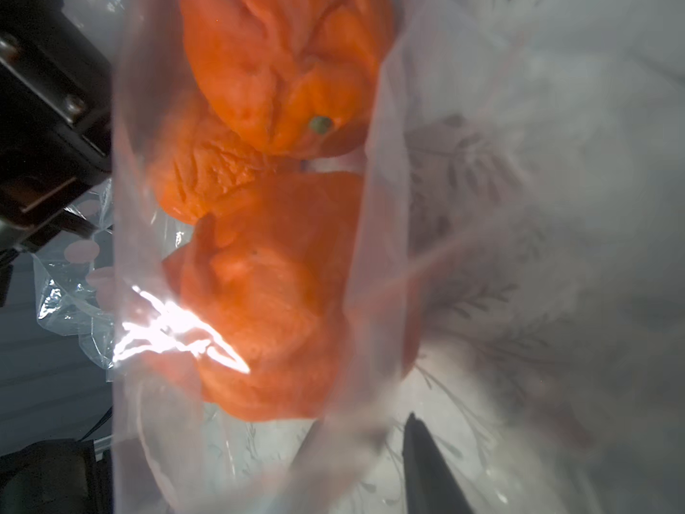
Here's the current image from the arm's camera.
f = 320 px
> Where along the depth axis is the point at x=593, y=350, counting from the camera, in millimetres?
It's about 79 millimetres away.
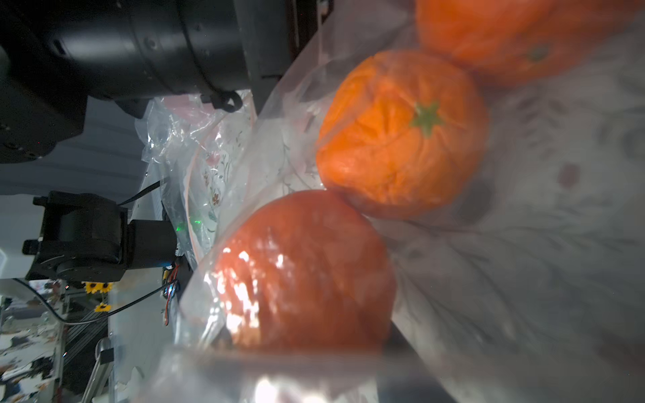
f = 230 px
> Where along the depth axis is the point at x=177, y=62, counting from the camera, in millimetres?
It's about 113 millimetres away.
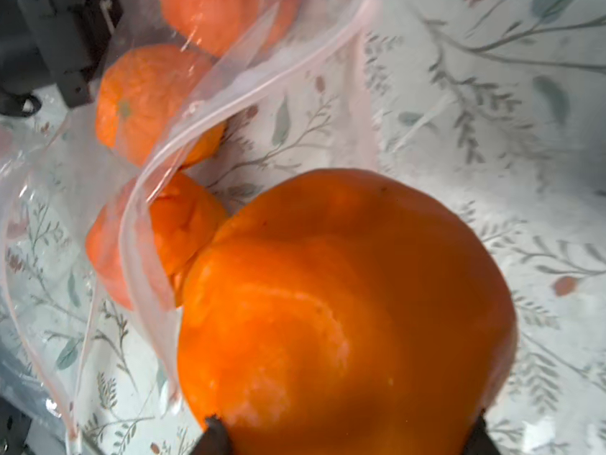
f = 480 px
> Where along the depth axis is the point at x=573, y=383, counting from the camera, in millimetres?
It's about 205 millimetres away.
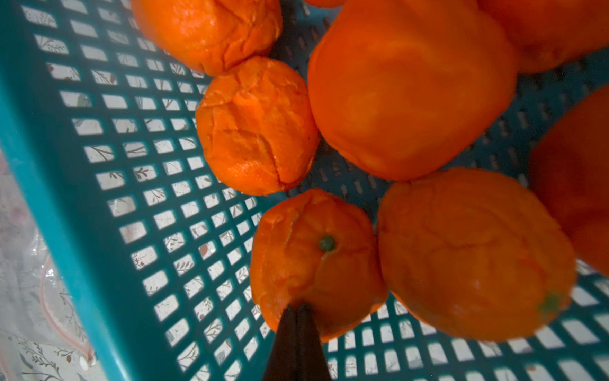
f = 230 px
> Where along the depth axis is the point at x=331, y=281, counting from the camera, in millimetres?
It's about 93 millimetres away.
